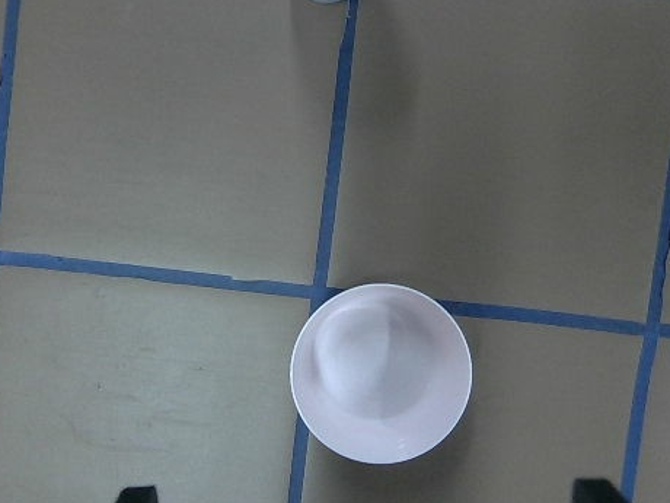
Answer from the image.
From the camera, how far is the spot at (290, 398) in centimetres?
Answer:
49.4 centimetres
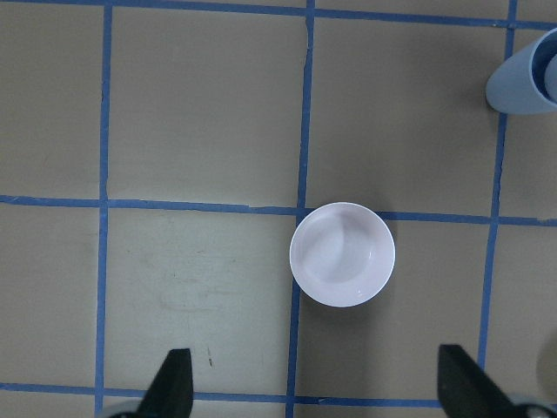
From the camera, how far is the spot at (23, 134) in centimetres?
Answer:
48.8 centimetres
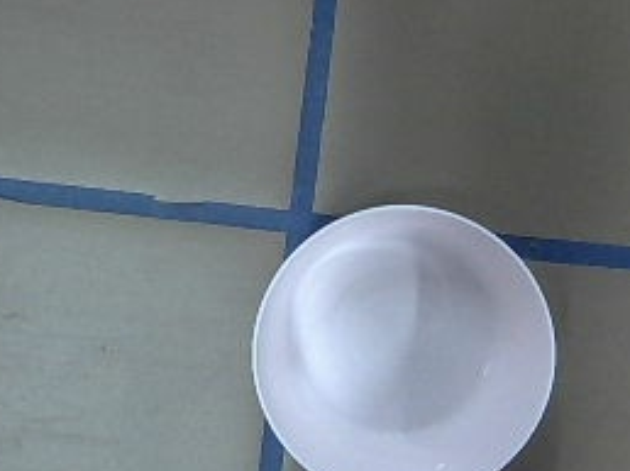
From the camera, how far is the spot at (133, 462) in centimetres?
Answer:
50.4 centimetres
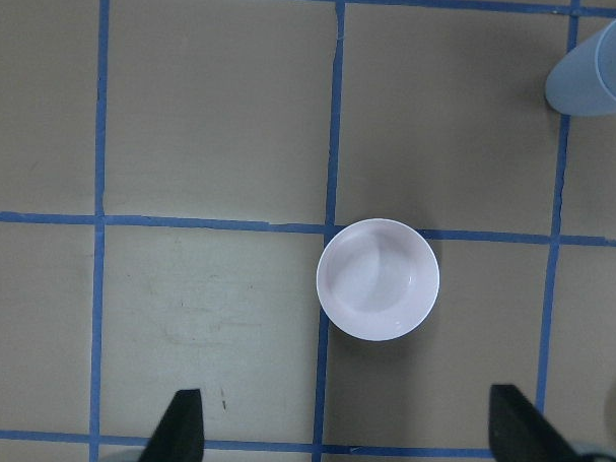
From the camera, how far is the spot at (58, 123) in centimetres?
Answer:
48.6 centimetres
